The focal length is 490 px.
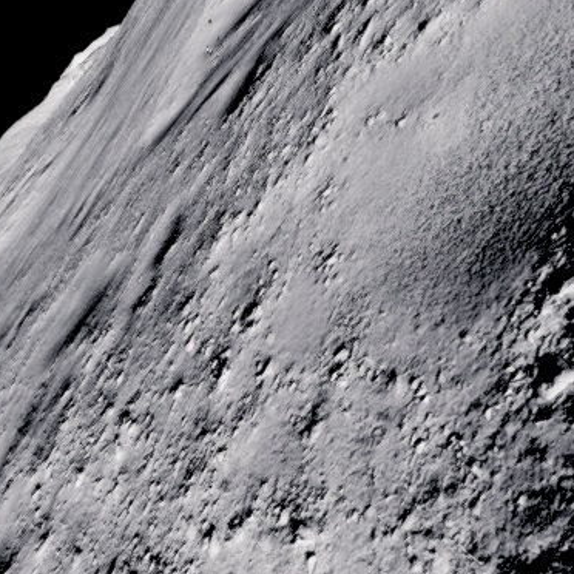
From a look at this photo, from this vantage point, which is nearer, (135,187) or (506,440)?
(506,440)

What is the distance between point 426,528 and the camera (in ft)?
3.51

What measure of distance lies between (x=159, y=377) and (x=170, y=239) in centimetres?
116

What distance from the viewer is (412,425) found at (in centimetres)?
121

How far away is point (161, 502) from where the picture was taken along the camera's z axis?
1.91m

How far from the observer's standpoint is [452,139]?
1.55m

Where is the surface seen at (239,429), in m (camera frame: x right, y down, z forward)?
(-0.16, 0.49, 1.73)

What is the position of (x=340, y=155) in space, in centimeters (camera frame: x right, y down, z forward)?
(22, -56, 204)

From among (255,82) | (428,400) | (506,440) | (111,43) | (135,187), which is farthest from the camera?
(111,43)

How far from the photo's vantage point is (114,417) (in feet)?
8.61

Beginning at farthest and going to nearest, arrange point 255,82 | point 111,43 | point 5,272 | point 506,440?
point 111,43, point 5,272, point 255,82, point 506,440

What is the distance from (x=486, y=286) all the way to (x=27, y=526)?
295 centimetres

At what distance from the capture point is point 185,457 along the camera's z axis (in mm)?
1916

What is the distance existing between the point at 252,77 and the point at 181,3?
355 inches

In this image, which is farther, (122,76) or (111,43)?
(111,43)

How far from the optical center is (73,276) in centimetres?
545

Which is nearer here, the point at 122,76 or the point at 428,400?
the point at 428,400

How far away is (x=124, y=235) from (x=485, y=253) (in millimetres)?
3783

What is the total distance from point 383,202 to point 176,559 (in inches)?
54.3

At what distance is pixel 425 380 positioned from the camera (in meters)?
1.23

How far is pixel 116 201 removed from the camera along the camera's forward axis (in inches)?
221

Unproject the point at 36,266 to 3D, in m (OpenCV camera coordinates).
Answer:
(-4.36, -0.38, 8.49)

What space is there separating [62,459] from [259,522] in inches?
77.9
